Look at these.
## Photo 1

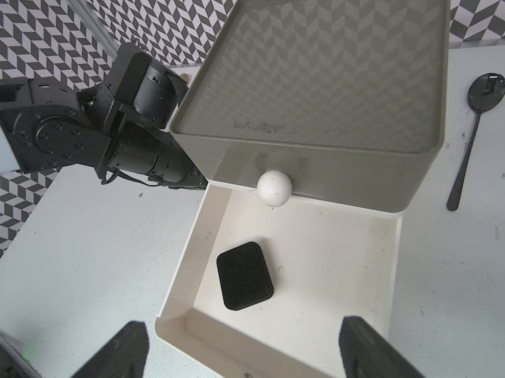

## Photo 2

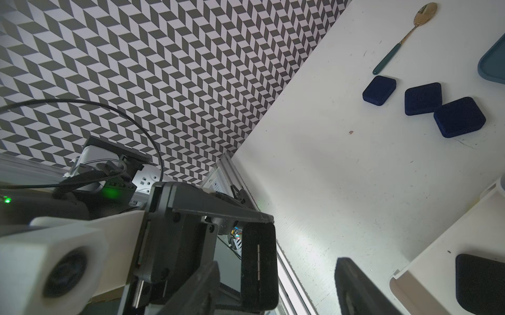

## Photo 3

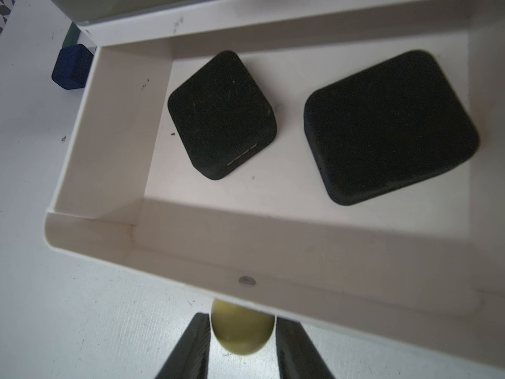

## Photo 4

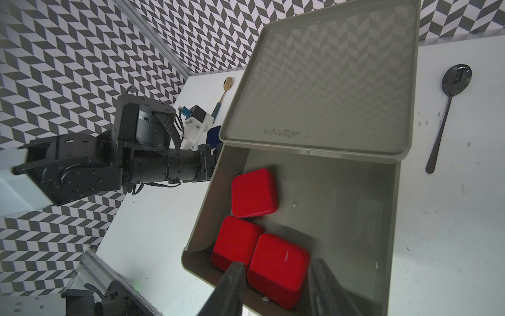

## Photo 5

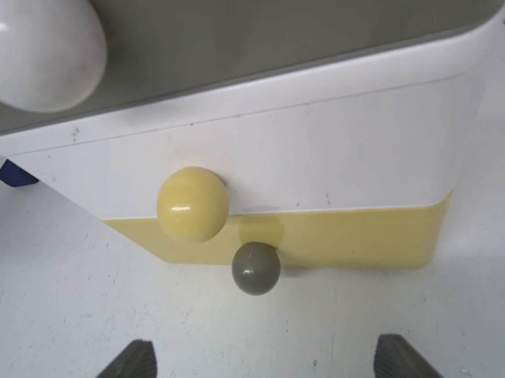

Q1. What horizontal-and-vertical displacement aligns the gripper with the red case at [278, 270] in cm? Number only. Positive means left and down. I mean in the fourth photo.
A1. [-0.7, 8.5]

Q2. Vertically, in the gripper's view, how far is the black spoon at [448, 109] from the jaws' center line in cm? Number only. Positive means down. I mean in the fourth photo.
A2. -3.1

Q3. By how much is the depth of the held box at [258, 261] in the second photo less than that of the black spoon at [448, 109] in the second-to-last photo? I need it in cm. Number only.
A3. 18.2

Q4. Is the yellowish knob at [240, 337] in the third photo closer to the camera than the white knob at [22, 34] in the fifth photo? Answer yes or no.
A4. no

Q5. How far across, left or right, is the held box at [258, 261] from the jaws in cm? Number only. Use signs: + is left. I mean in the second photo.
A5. 1.1

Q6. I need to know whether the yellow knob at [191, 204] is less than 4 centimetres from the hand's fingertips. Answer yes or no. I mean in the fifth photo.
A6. no

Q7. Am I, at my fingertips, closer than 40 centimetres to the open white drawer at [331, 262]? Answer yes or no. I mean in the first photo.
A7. yes

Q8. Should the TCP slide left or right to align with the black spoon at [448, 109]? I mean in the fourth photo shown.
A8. right

